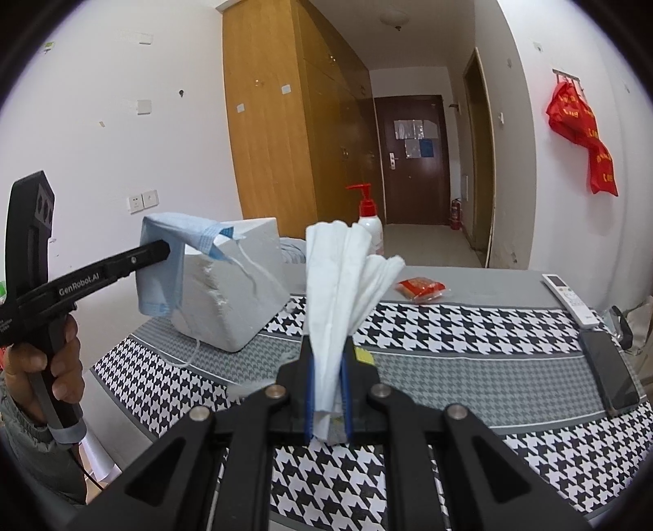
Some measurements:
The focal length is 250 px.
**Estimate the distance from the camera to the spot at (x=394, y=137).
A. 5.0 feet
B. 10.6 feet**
B

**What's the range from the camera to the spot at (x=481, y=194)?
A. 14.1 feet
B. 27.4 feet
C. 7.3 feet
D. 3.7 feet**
C

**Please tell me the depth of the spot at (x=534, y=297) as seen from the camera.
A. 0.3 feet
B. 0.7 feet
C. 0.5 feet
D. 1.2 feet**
D

